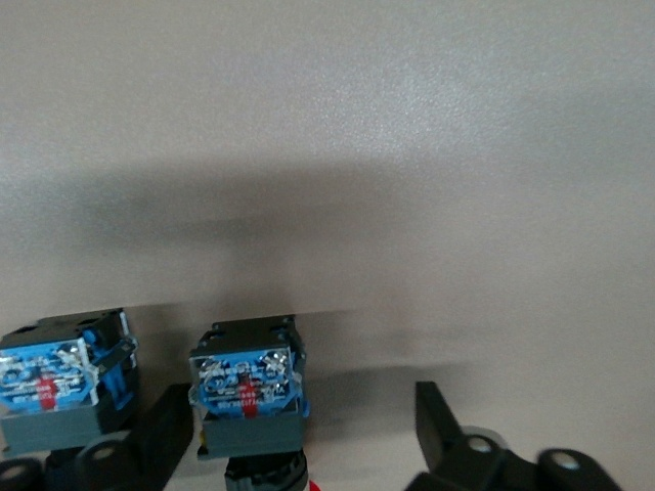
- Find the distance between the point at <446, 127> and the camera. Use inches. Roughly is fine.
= 6
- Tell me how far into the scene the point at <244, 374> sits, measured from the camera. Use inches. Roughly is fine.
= 5
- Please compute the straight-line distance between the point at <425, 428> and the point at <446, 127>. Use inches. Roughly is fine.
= 4
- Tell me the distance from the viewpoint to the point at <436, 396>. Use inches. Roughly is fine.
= 5
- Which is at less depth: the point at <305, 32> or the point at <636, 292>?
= point at <305, 32>
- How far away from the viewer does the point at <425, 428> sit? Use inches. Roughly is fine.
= 5
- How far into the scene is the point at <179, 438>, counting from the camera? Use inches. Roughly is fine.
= 5
